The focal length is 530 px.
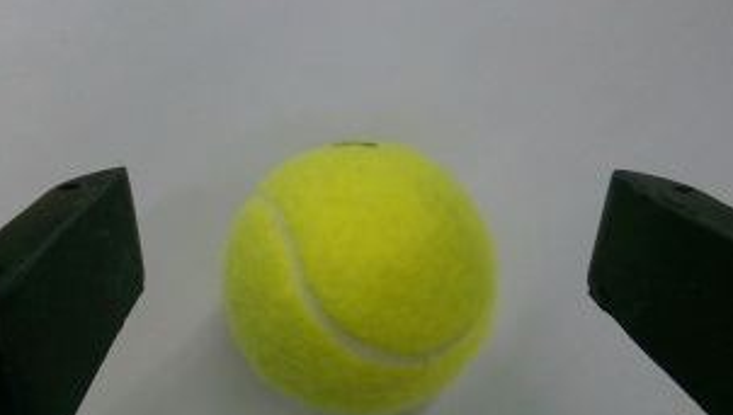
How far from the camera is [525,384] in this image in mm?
160

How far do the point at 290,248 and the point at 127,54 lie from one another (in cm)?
11.8

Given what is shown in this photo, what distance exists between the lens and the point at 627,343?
171 mm

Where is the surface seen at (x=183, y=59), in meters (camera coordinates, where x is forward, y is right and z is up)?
(0.181, -0.063, 0.051)

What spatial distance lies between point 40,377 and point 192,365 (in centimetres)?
8.6

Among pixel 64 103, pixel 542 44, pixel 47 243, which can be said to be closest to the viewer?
pixel 47 243

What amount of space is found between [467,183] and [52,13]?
0.16 meters

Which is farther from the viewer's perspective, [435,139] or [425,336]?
[435,139]

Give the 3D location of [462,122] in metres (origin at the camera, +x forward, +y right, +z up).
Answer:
(0.189, 0.033, 0.030)

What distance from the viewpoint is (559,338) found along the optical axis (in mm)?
167

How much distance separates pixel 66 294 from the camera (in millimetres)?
71

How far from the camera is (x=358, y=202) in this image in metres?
0.10

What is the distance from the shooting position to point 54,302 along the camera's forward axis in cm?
6.8

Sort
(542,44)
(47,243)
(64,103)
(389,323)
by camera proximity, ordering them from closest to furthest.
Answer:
(47,243) → (389,323) → (64,103) → (542,44)

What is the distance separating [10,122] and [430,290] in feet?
0.49

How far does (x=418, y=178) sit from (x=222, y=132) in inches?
3.40

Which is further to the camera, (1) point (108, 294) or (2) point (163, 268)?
(2) point (163, 268)

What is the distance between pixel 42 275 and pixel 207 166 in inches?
4.15

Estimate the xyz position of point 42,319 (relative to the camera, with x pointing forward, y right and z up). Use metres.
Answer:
(0.066, -0.043, -0.015)

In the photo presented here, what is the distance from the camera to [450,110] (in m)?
0.19

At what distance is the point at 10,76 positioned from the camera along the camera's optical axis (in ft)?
0.56

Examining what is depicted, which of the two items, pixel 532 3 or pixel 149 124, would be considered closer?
pixel 149 124

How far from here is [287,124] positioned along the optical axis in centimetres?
17.8
